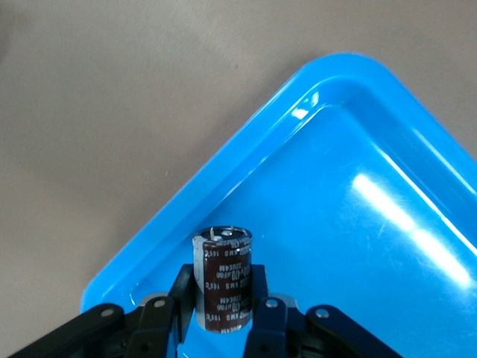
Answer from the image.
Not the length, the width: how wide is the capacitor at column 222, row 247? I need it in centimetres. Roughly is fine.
3
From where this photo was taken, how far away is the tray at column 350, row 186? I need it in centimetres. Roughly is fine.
19
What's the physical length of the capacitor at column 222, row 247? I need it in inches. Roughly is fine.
2
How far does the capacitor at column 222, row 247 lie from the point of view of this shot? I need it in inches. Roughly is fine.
5
